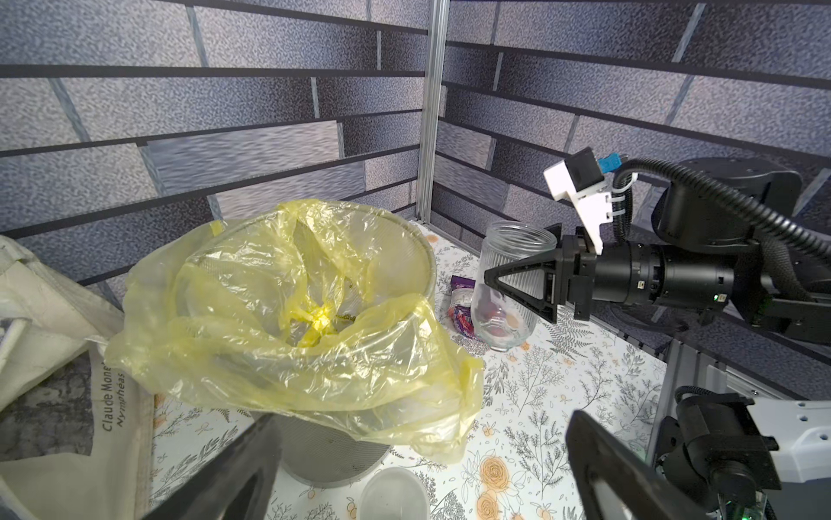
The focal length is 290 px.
<question>Seen from the reverse side of a transparent slide of this photo, which side of the mung beans @ (342, 317) is the ribbed jar @ (513, 252) on: right or left?</question>
<answer>left</answer>
<question>To back off from the mung beans @ (342, 317), should the gripper head right or left in the camera's view?</question>
<answer>right</answer>
<question>From the camera's perspective, if the gripper moves sideways to knock the ribbed jar @ (513, 252) aside, is the gripper side farthest from the ribbed jar @ (513, 252) its left or right?</question>
<answer>left</answer>
